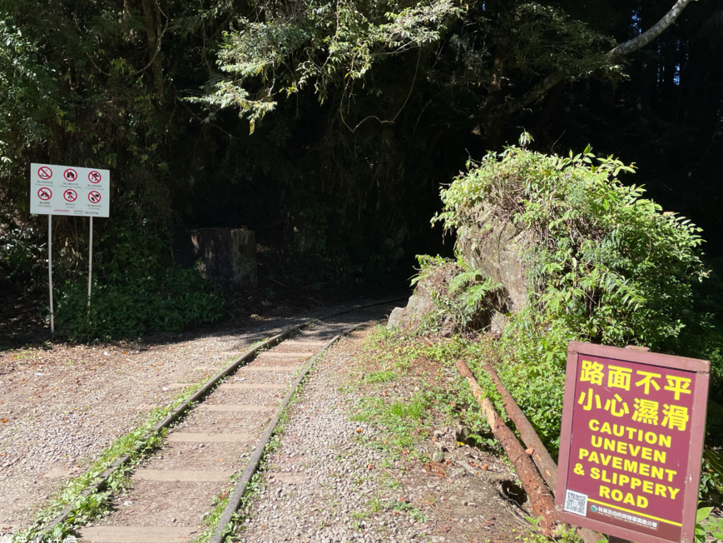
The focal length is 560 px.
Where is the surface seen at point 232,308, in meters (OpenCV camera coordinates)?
(-2.88, 0.82, 12.52)

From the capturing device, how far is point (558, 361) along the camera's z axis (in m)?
6.83

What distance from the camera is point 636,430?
2.66 metres

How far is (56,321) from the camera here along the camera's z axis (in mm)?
10602

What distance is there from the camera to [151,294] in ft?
37.7

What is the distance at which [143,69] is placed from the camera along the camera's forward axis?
38.7 feet

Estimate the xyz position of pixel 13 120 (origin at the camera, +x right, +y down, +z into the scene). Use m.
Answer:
(-6.00, -2.61, 9.59)

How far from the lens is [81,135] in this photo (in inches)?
447

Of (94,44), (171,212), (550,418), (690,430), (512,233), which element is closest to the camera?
(690,430)

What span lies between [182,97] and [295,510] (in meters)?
10.9

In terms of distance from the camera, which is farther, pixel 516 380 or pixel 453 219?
pixel 453 219

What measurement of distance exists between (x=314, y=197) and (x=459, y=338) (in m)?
8.64

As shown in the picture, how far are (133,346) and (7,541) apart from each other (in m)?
6.30

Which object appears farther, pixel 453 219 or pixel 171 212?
pixel 171 212

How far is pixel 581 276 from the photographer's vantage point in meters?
7.10

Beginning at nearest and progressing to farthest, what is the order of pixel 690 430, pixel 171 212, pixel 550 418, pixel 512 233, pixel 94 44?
pixel 690 430
pixel 550 418
pixel 512 233
pixel 94 44
pixel 171 212

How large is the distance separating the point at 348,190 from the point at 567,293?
403 inches

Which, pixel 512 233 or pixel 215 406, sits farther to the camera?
pixel 512 233

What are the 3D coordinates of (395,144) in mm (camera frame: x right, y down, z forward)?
(979, -3648, 16020)

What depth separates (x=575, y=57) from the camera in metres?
12.7

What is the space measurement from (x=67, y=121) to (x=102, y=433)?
724cm

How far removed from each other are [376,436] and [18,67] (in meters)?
8.44

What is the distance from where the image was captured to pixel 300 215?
1638 cm
